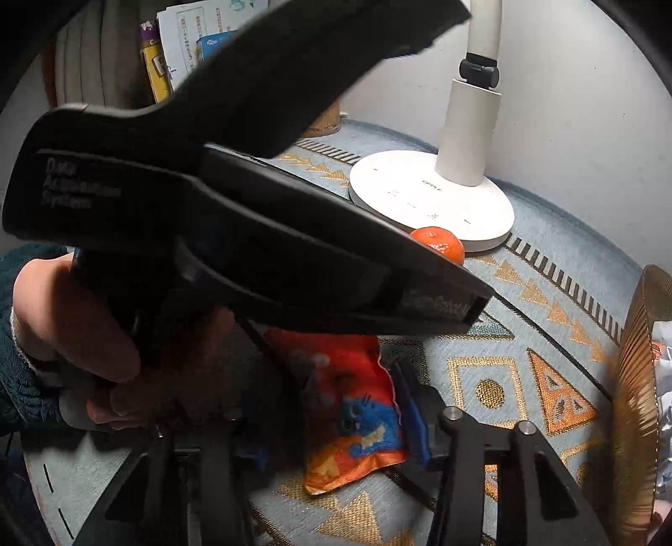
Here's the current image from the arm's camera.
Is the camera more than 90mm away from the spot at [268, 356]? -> yes
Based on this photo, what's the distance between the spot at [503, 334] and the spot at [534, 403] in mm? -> It comes to 49mm.
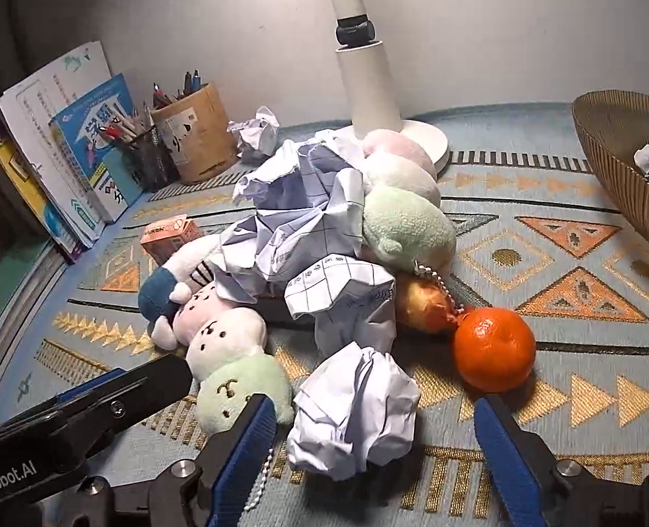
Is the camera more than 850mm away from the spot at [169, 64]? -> no
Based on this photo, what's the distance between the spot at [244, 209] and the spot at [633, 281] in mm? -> It comes to 338mm.
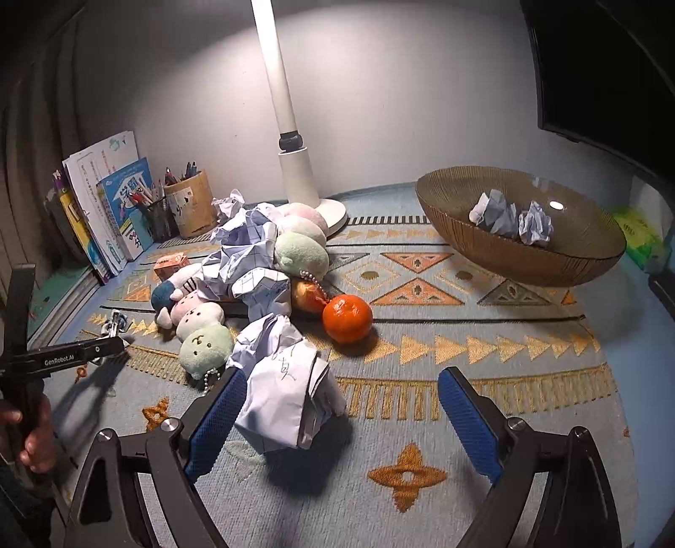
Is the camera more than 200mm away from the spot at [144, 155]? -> yes
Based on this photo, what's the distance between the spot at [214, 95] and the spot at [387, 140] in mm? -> It comes to 348mm.
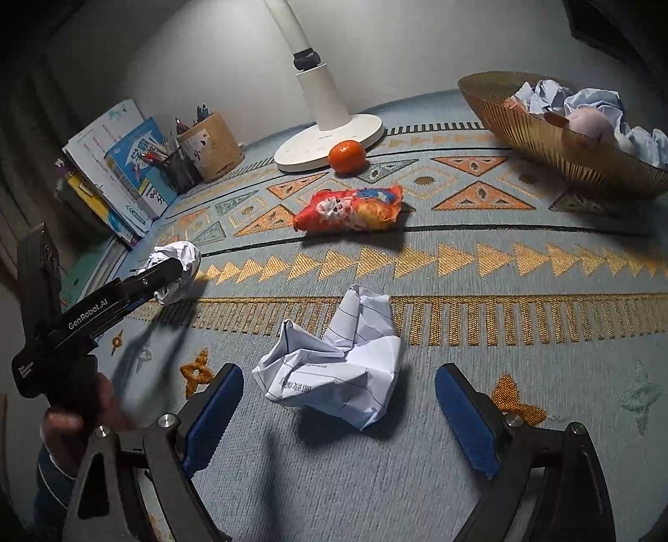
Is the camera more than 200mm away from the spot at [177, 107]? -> yes
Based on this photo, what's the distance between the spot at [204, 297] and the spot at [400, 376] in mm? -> It comes to 187mm.
